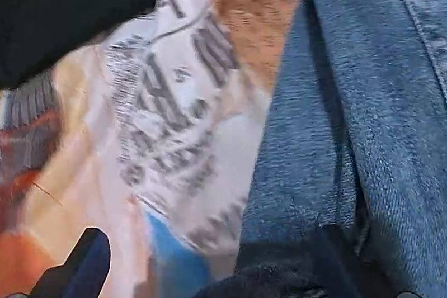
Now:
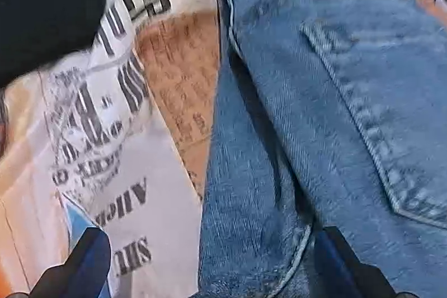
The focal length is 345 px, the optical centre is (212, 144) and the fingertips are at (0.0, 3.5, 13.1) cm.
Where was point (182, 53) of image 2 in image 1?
[274, 10]
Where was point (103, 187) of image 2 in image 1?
[194, 188]
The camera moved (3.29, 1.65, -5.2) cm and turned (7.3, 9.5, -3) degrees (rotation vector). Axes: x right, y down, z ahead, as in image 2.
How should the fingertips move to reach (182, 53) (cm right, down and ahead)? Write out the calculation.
Match in image 1: (274, 10)
Lens distortion: too large to triangulate
Estimated depth ~ 28.0 cm
Right of the camera ~ -2.5 cm
Down from the camera ~ -7.6 cm
From the fingertips = (right, down, depth) - fingertips = (-2.5, -7.6, 28.0) - (0.0, 3.5, 13.1) = (-2.5, -11.1, 14.9) cm
Between the fingers? no
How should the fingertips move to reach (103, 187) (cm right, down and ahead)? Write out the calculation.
Match in image 1: (194, 188)
Lens distortion: small
Corrected for the turn = (194, 188) rotated by (-7.3, -9.5, 3) degrees = (131, 233)
Parallax in y = 233 - 187 = 46 px
Pixels from centre = 233 - 144 = 89 px
Depth = (focal length * move down - pixels from centre * move ahead) / parallax = (345 * 1.65 - 89 * (-5.2)) / 46 = (569.25 - (-462.8)) / 46 = 1032.05 / 46 = 22.4 cm
Right of the camera ~ -7.4 cm
Down from the camera ~ 2.9 cm
From the fingertips = (right, down, depth) - fingertips = (-7.4, 2.9, 22.4) - (0.0, 3.5, 13.1) = (-7.4, -0.6, 9.3) cm
Between the fingers? no
